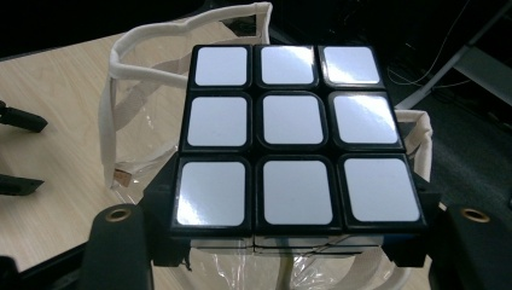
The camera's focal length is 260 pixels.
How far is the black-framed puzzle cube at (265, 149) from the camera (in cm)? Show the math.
Physical span ≈ 6.1 cm
Endpoints: (179, 149), (404, 151)
Span in the image = √((404 − 179)² + (151 − 149)²) = 225 px
Depth = focal length × physical span / span in the image = 260 × 6.1 / 225 = 7.0 cm
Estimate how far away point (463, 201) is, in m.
1.31
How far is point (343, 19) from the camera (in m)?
1.83
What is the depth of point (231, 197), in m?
0.07
